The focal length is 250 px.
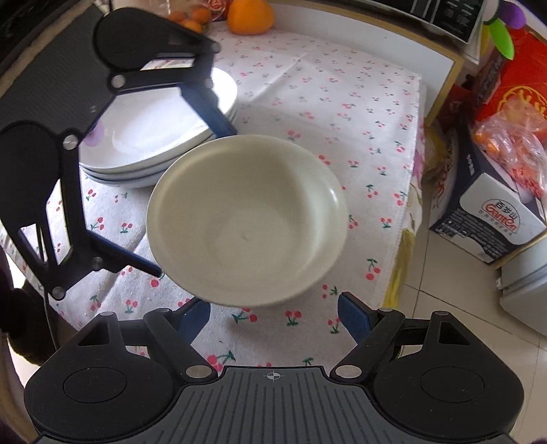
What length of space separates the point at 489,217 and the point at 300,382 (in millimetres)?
618

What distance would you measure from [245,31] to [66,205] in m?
0.472

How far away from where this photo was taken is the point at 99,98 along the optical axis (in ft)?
0.299

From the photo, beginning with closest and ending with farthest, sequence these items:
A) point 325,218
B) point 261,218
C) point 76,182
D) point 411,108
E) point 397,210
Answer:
point 76,182
point 325,218
point 261,218
point 397,210
point 411,108

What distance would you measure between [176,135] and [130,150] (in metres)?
0.052

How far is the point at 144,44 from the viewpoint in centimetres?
9.8

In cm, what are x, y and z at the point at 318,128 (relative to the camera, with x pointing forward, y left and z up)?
(25.5, -4.7, 11.6)

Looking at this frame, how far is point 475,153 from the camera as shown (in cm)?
40.2

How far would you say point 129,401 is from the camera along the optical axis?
41 millimetres

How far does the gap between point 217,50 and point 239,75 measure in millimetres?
197

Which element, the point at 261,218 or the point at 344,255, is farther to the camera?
the point at 344,255

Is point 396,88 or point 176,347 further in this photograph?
point 396,88

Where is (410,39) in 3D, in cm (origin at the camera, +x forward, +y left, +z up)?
(32.9, -26.1, 38.0)

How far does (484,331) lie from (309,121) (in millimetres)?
655

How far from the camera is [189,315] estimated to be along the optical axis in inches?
4.00

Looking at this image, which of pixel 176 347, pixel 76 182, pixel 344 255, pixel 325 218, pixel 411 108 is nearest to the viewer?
pixel 176 347

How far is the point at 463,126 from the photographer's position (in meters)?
0.485

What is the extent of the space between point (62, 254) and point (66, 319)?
0.058 meters

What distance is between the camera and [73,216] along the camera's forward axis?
9.8cm

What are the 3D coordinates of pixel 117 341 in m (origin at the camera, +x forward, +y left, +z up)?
(0.062, 0.048, -0.032)

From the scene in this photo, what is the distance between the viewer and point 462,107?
1.725 ft

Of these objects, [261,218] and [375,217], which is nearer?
[261,218]

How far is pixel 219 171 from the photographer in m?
0.168
